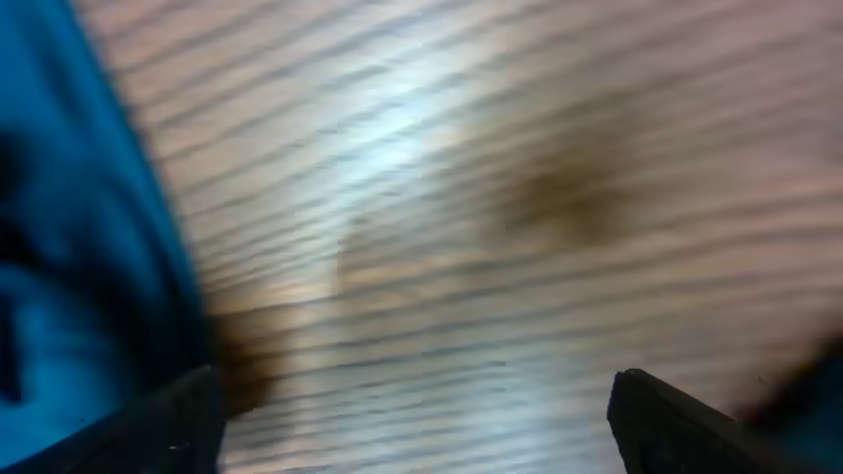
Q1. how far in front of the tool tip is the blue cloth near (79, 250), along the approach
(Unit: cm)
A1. About 6.5 cm

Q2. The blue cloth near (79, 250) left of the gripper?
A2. Yes

